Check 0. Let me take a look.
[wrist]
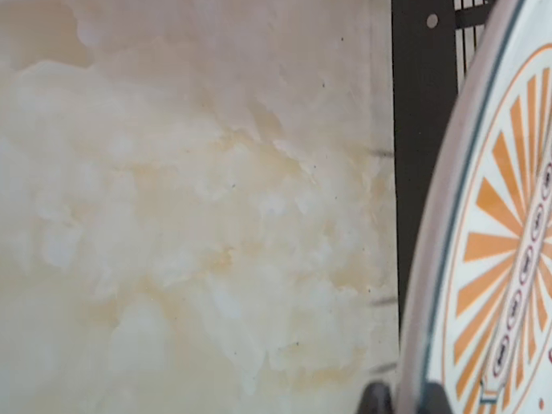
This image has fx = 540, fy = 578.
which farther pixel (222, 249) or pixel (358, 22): Pixel (358, 22).
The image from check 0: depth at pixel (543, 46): 5 in.
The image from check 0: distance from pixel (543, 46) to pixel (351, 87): 9 in.
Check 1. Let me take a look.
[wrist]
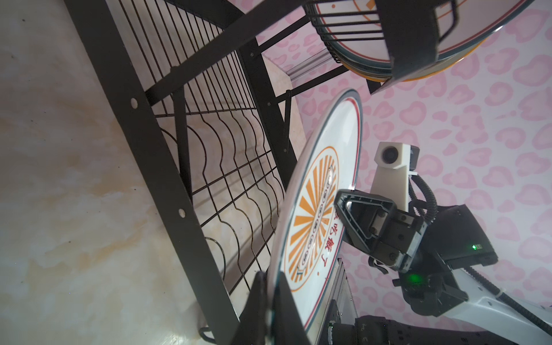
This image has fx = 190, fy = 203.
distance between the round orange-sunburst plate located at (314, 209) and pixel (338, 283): 26 in.
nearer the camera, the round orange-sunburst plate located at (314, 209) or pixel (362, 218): The round orange-sunburst plate located at (314, 209).
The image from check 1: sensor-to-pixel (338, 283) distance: 27 in.
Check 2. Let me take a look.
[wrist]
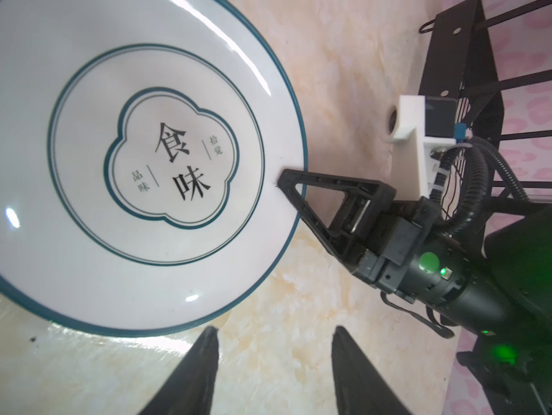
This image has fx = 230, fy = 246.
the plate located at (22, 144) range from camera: 4 in.
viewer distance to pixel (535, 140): 23 in.
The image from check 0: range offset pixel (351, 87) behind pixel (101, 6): 4 in.
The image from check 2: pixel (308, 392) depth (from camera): 11 in.
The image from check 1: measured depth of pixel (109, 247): 7 in.
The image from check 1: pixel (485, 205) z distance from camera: 23 in.
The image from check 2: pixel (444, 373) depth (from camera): 24 in.
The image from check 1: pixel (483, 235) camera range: 9 in.
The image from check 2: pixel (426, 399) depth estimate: 21 in.
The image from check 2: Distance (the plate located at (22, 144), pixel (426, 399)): 30 in.
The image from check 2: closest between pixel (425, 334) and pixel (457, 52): Pixel (457, 52).
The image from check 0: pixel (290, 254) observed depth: 12 in.
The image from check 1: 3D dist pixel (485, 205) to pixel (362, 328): 21 in.
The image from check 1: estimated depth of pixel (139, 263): 7 in.
